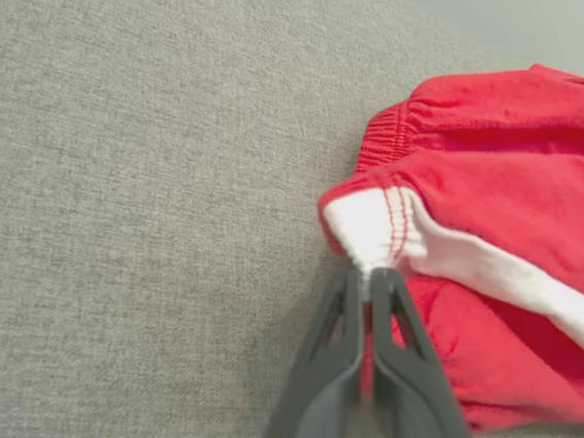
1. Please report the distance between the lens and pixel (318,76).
Around 25.8 cm
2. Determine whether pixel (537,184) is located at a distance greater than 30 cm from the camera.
No
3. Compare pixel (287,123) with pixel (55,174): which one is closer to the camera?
Pixel (55,174)
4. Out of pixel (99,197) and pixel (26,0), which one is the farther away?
Pixel (26,0)
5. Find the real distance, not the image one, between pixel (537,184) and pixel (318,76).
Around 13.3 cm
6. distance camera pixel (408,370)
Around 7.5 cm
